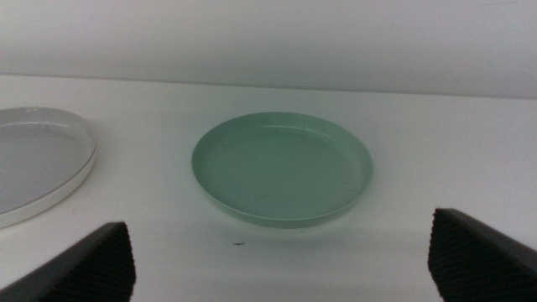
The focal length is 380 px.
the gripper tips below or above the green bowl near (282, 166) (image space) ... below
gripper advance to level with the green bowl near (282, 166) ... 288 millimetres
